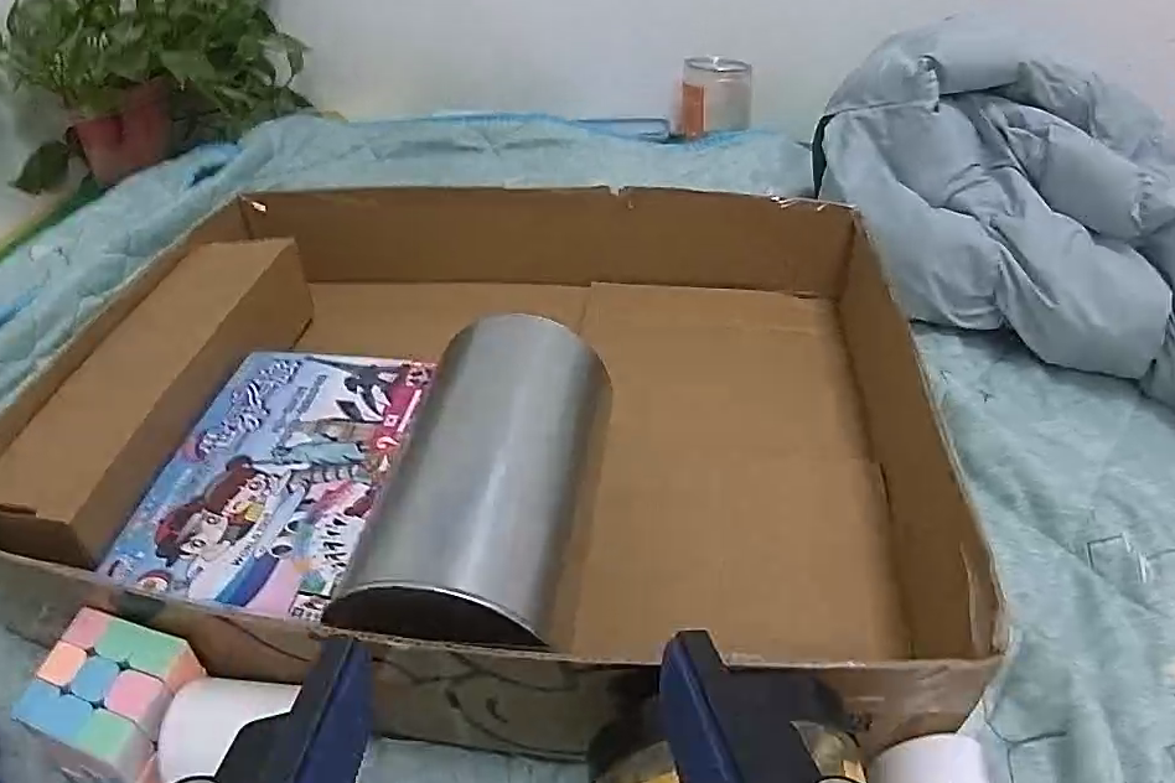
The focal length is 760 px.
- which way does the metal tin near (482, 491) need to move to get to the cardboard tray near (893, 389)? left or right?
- right
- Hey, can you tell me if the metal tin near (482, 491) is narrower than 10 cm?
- yes
